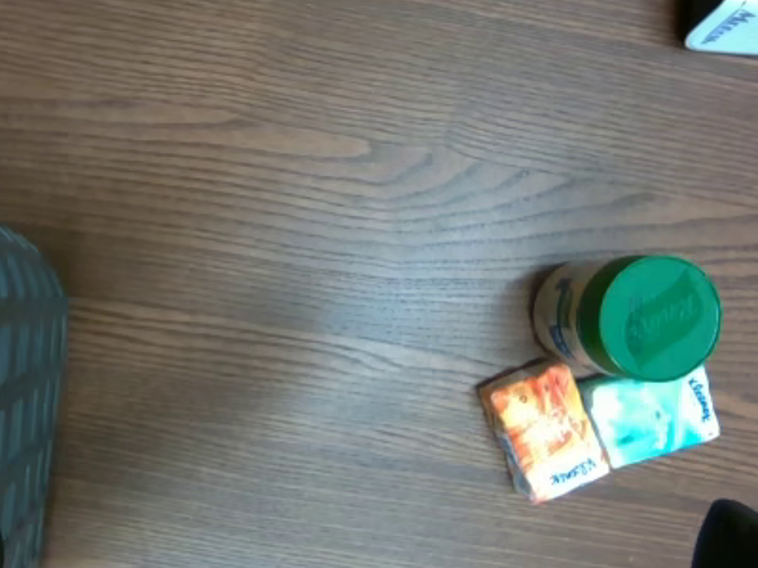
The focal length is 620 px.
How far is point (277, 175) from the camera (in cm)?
37.9
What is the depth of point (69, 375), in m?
0.378
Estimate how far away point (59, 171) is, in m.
0.371
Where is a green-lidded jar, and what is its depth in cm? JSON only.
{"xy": [628, 311], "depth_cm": 30.9}
